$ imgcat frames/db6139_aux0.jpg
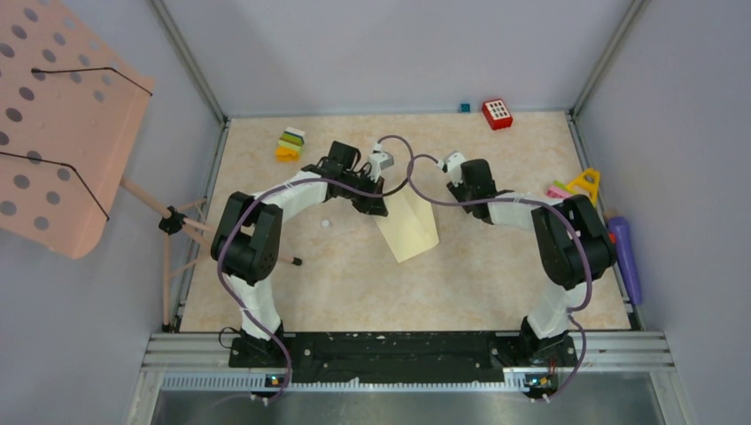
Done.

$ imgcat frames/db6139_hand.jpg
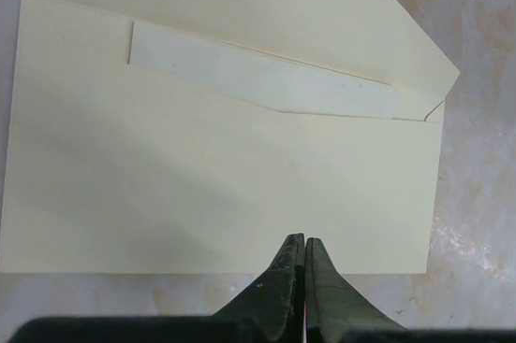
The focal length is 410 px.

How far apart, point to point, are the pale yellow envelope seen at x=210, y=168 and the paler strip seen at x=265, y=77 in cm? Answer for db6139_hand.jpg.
5.3 centimeters

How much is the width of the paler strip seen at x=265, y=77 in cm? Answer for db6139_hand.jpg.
It's about 2.5 centimeters across.

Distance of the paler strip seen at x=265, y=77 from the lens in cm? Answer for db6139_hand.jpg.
Around 20.0 centimeters.

